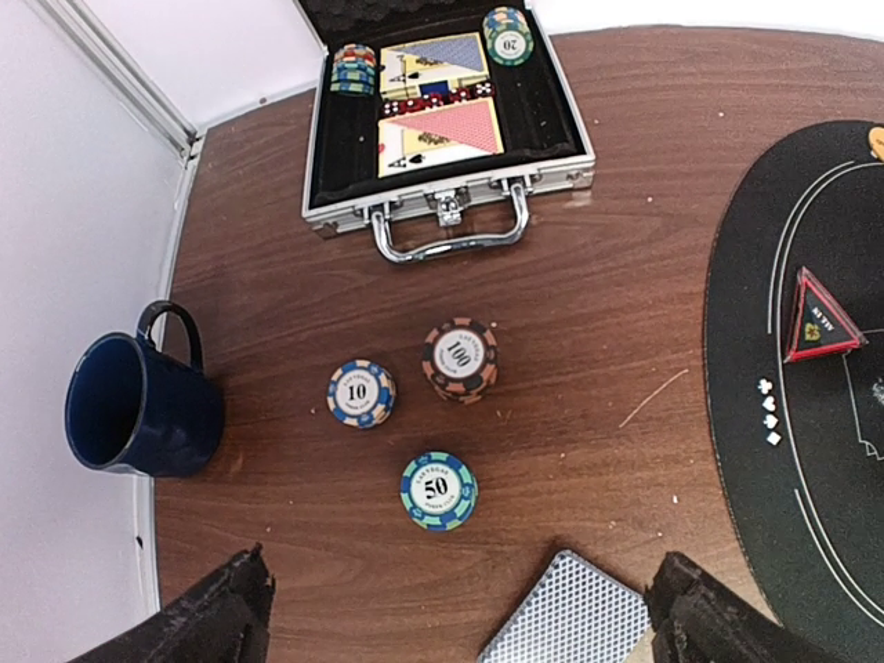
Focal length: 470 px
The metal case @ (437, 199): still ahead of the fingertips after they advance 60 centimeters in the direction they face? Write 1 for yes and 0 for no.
0
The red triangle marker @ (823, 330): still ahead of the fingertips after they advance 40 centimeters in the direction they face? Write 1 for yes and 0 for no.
0
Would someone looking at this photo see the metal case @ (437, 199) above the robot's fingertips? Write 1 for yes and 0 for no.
1.
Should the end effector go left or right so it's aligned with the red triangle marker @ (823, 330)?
The red triangle marker @ (823, 330)? right.
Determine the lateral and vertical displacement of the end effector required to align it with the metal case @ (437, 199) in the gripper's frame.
Shift 1.5 centimeters to the left and 5.2 centimeters up.
